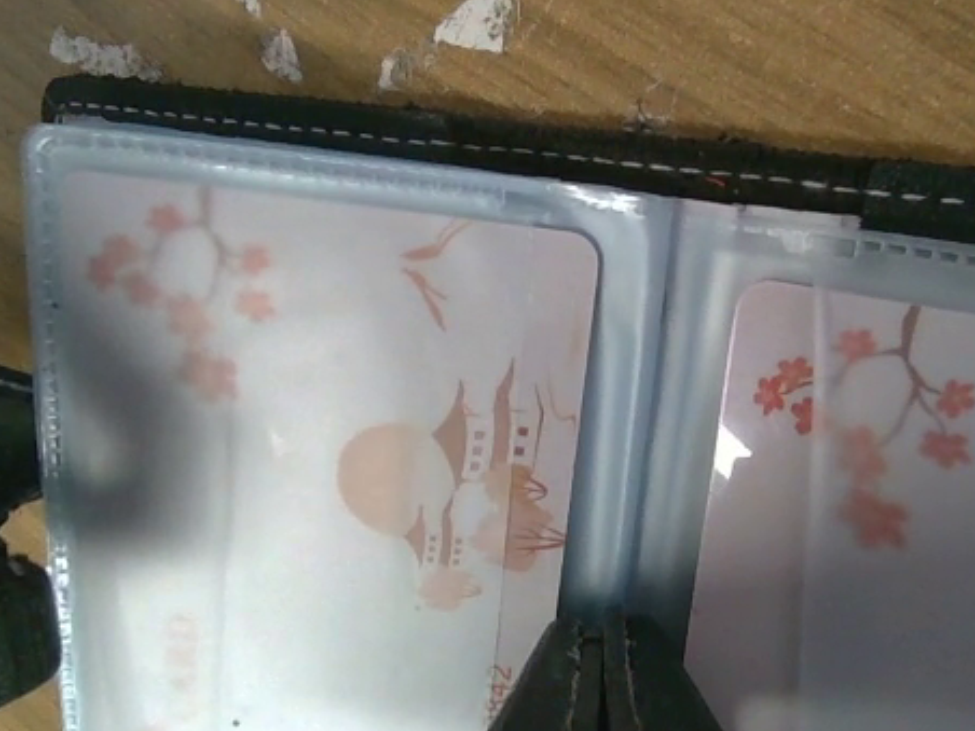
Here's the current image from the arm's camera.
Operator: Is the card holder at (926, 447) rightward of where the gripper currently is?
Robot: Yes
